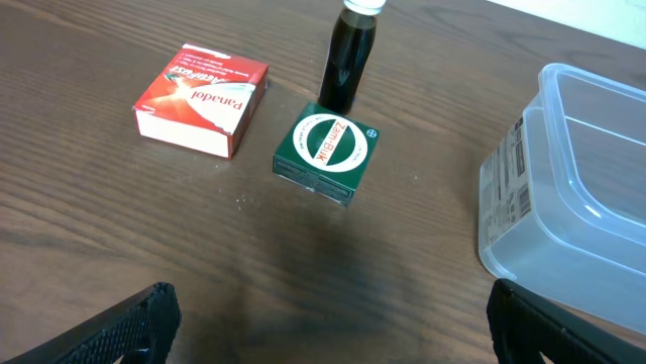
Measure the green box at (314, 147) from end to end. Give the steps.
True size ~ 6.2 cm
Endpoints: (286, 135), (365, 169)
Apparent size = sqrt((365 - 286)**2 + (169 - 135)**2) = 86 px
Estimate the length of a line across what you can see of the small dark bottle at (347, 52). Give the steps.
True size ~ 3.0 cm
Endpoints: (329, 47), (367, 58)
Apparent size = sqrt((367 - 329)**2 + (58 - 47)**2) = 40 px
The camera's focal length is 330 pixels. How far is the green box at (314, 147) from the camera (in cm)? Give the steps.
Depth = focal length * true size / apparent size = 330 * 6.2 / 86 = 23.8 cm
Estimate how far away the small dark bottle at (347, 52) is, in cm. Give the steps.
Depth = focal length * true size / apparent size = 330 * 3.0 / 40 = 24.8 cm
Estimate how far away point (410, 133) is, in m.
0.301
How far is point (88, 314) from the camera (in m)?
0.173
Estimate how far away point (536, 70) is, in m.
0.414
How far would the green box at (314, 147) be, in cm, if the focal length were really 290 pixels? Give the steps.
Depth = focal length * true size / apparent size = 290 * 6.2 / 86 = 20.9 cm
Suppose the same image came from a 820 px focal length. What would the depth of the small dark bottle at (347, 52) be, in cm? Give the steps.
Depth = focal length * true size / apparent size = 820 * 3.0 / 40 = 61.5 cm
